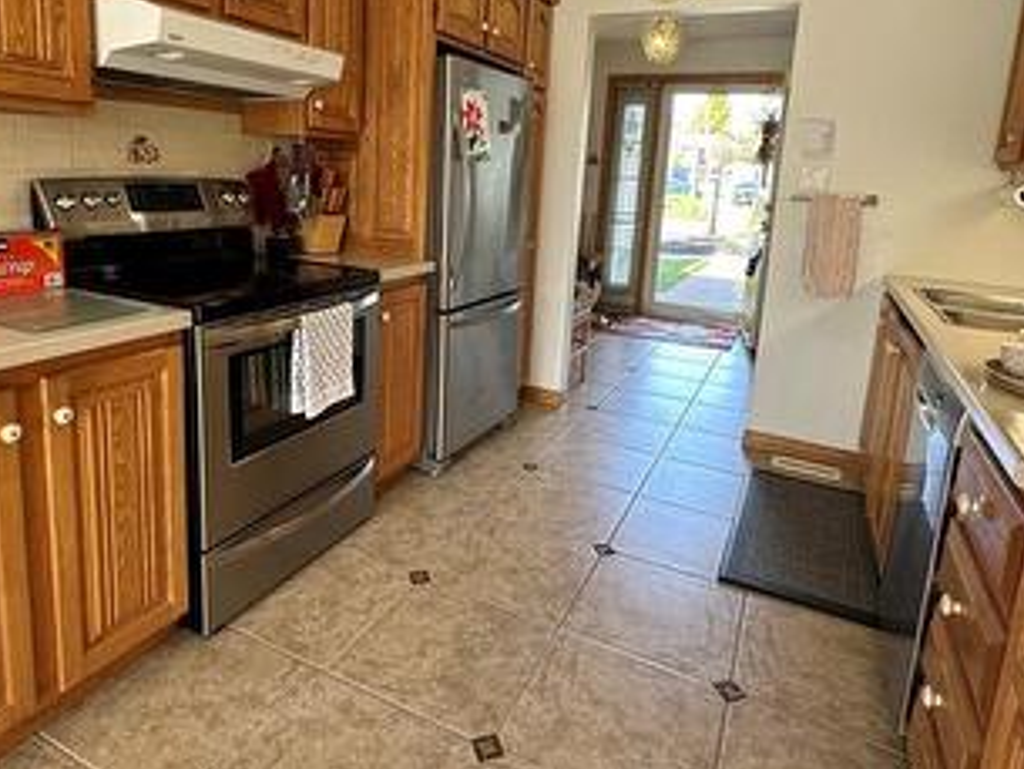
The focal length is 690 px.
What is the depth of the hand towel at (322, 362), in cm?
210.9
